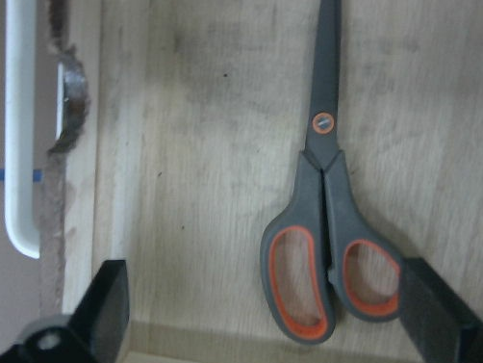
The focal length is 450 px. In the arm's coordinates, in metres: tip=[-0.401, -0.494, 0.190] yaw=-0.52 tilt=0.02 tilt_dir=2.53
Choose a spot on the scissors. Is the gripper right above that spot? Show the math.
Scissors: pixel (322, 216)
Spot straight below the gripper: (252, 234)
Offset right in the image ≈ 0.035 m
Offset up in the image ≈ 0.013 m
Image right, in the arm's axes = (cos(yaw), sin(yaw)) = (cos(-0.52), sin(-0.52)) = (0.868, -0.497)
Image up, in the arm's axes = (-sin(yaw), cos(yaw)) = (0.497, 0.868)
Move = offset right · image right + offset up · image up = 0.035 · (0.868, -0.497) + 0.013 · (0.497, 0.868) = (0.037, -0.006) m
Target = tip + move = (-0.401, -0.494) + (0.037, -0.006) = (-0.364, -0.500) m
Distance to move = √(0.037² + (-0.006)²) = 0.037 m
Lined up (within 0.02 m)? 0.037 ≥ 0.02, so no
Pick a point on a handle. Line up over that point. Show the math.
Handle: pixel (301, 220)
Spot straight below the gripper: (252, 234)
Offset right in the image ≈ 0.024 m
Offset up in the image ≈ 0.010 m
Image right, in the arm's axes = (cos(yaw), sin(yaw)) = (cos(-0.52), sin(-0.52)) = (0.868, -0.497)
Image up, in the arm's axes = (-sin(yaw), cos(yaw)) = (0.497, 0.868)
Move = offset right · image right + offset up · image up = 0.024 · (0.868, -0.497) + 0.010 · (0.497, 0.868) = (0.026, -0.003) m
Target = tip + move = (-0.401, -0.494) + (0.026, -0.003) = (-0.375, -0.497) m
Distance to move = √(0.026² + (-0.003)²) = 0.026 m
Lined up before the move (within 0.02 m)? 0.026 ≥ 0.02, so no
